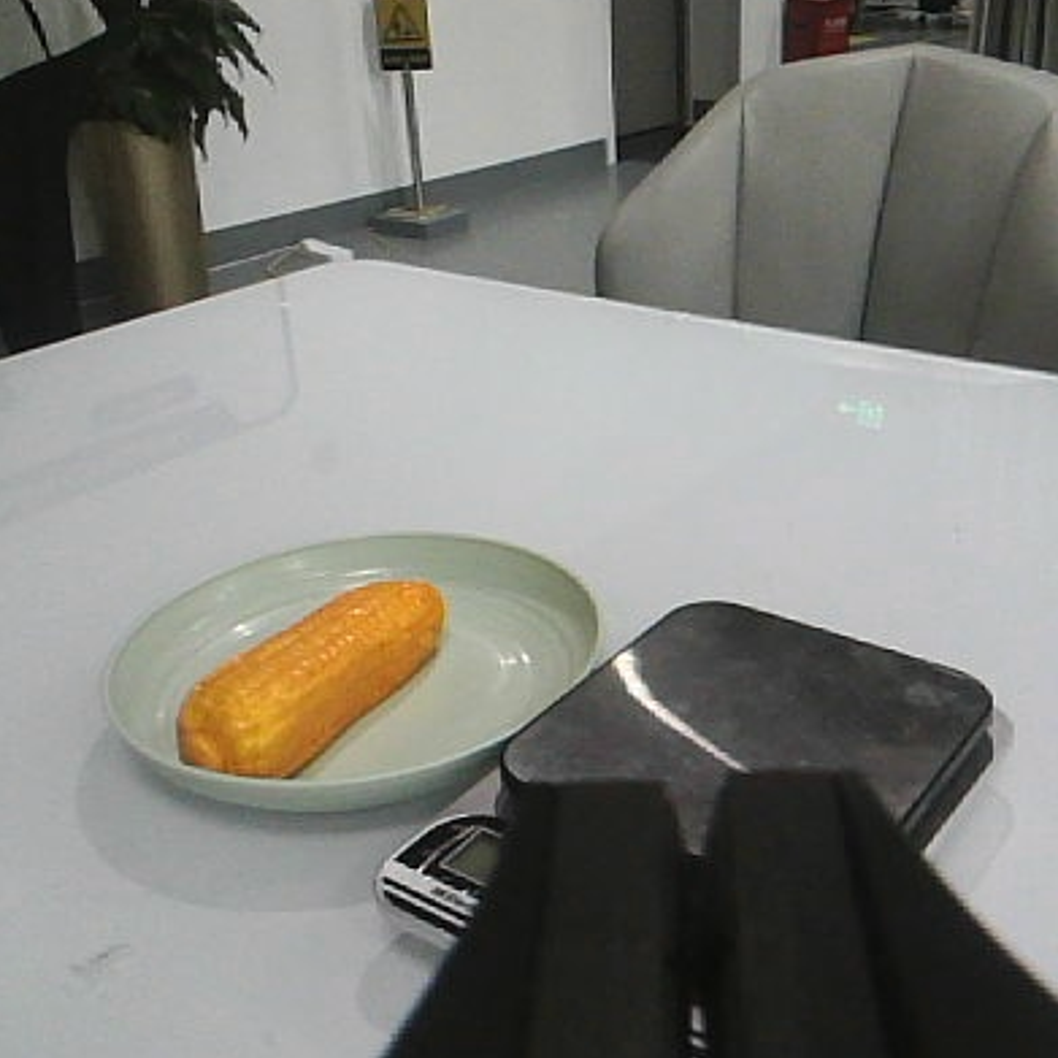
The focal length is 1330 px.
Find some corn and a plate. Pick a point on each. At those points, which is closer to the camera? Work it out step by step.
Corn: pixel (296, 691), depth ≈ 48.9 cm
Plate: pixel (523, 623), depth ≈ 58.7 cm
Comparison: 48.9 < 58.7
Answer: corn
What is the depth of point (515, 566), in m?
0.610
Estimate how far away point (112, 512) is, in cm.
73.2
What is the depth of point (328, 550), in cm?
62.2
